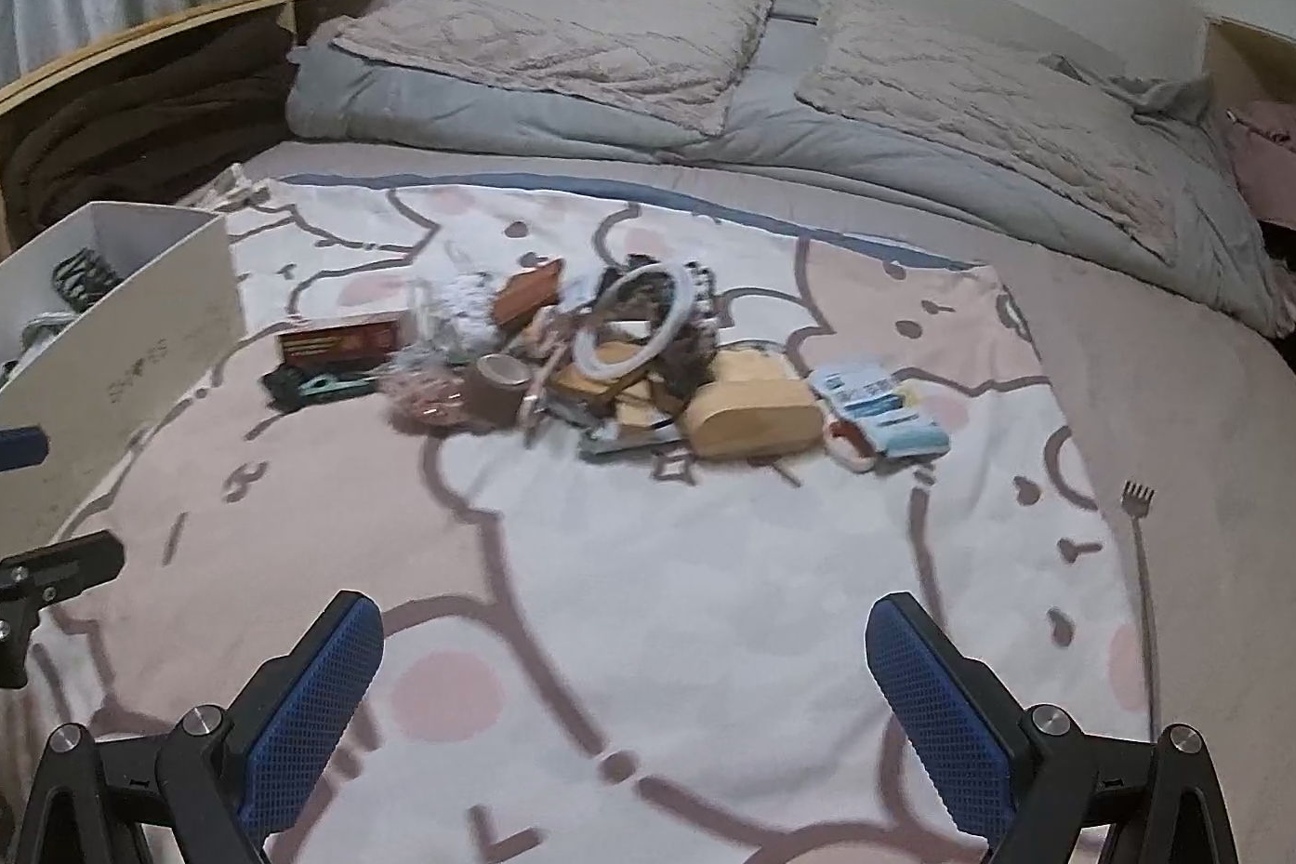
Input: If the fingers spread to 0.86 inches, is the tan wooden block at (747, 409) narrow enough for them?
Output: no
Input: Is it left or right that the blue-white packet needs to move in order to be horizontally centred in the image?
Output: left
